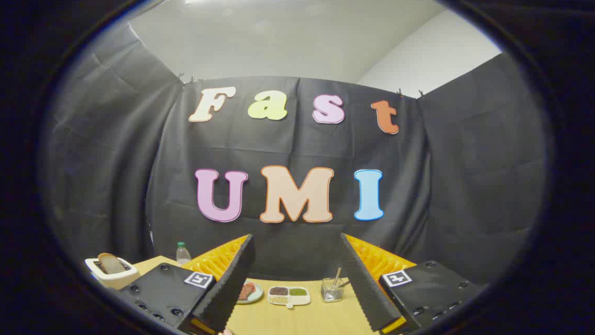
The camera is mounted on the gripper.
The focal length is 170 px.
The Euclidean distance from the surface at (279,91) to the small bottle near (183,253) measures 42.0in.
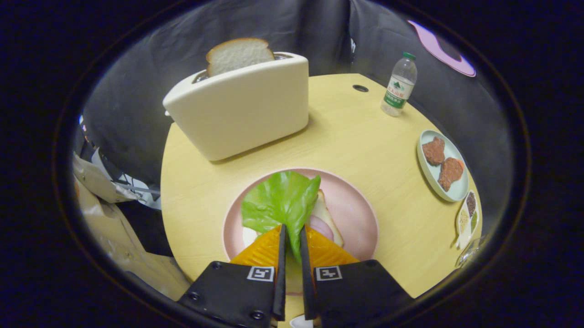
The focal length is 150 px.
The Euclidean distance from the cream toaster near (242,114) to the lettuce leaf near (280,200) measures 5.5in.
